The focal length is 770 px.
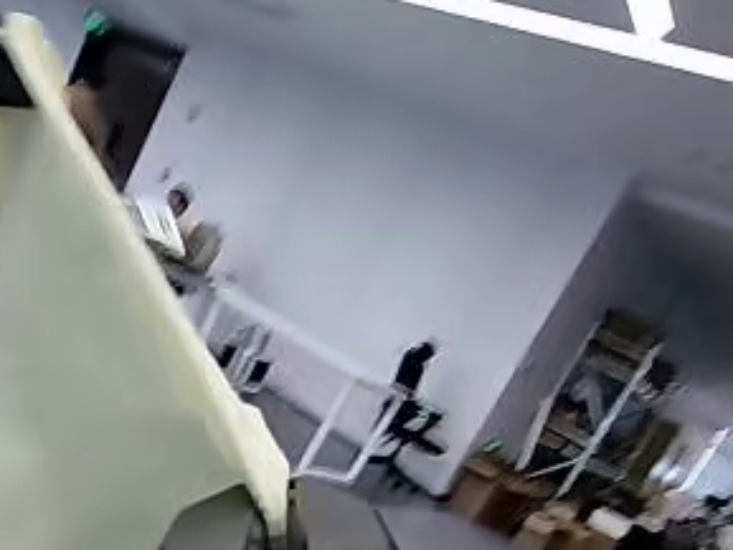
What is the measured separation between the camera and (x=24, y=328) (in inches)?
5.38

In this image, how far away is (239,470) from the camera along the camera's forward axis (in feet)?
0.306

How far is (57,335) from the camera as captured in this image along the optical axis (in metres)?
0.132

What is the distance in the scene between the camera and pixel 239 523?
78 mm

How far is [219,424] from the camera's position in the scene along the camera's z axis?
0.103m

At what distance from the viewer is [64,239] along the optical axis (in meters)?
0.136

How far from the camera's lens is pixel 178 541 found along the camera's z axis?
73 mm

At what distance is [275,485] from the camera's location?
0.291 feet
